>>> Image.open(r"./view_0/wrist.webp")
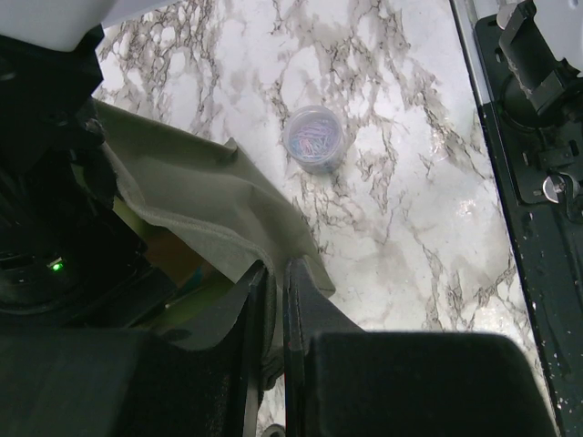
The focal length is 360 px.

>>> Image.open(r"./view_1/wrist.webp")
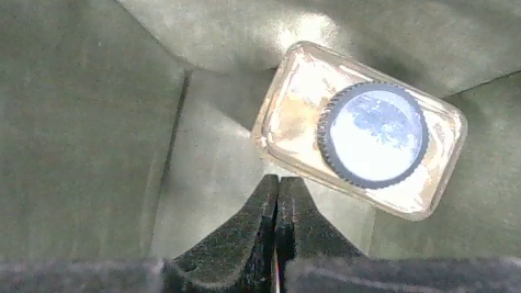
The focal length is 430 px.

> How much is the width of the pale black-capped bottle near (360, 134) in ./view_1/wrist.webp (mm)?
About 34 mm across.
